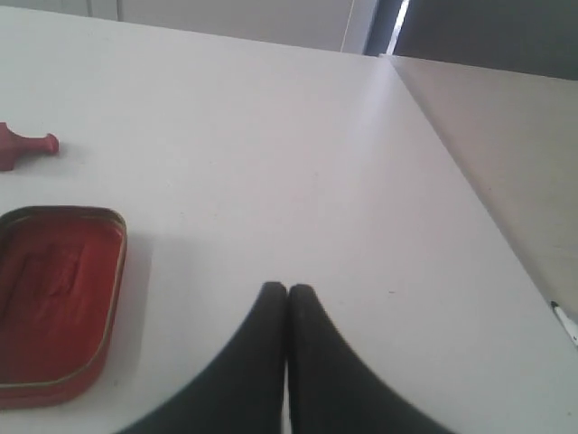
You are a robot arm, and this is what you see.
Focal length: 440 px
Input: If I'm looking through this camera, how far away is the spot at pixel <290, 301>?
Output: About 0.098 m.
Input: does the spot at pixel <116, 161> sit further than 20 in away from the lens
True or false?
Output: False.
